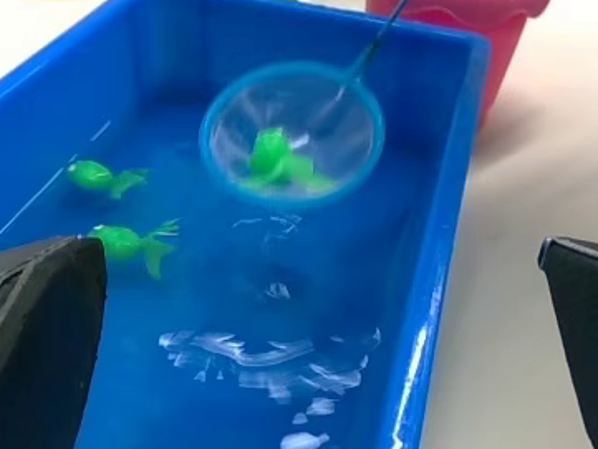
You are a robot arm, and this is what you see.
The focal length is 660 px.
When you look at this picture and think about how far things are from the camera, which would you say is nearer, the spot at (424, 358) or the spot at (519, 199)? spot at (424, 358)
how far away is the spot at (403, 216) from the camera in this shot
In inches, please. Round it. 12
Estimate the distance between the camera and the spot at (439, 209). In inches, please. Round it. 9
Give an estimate of the distance between the spot at (403, 216) and the spot at (400, 355). In inches, please. Round it. 6
What is the distance between the camera and the spot at (400, 355), in inches? Round it. 7
